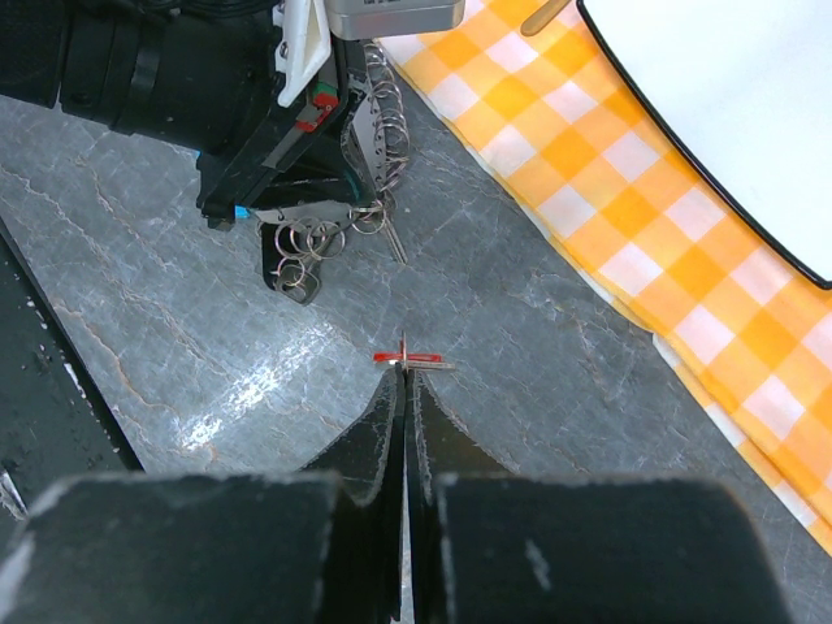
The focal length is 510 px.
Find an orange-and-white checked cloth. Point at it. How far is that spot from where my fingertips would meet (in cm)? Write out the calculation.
Where the fingertips would meet: at (407, 384), depth: about 14.9 cm
Orange-and-white checked cloth: at (538, 107), depth: about 30.7 cm
Ahead = object depth - fingertip depth = 30.7 - 14.9 = 15.8 cm
Right of the fingertips: about 7.8 cm
Down from the fingertips: about -14.6 cm
Total distance = sqrt(ahead^2 + right^2 + down^2) = sqrt(15.8^2 + 7.8^2 + (-14.6)^2) = 22.9 cm
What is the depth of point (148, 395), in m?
0.305
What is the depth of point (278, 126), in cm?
17.9
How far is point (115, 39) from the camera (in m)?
0.158
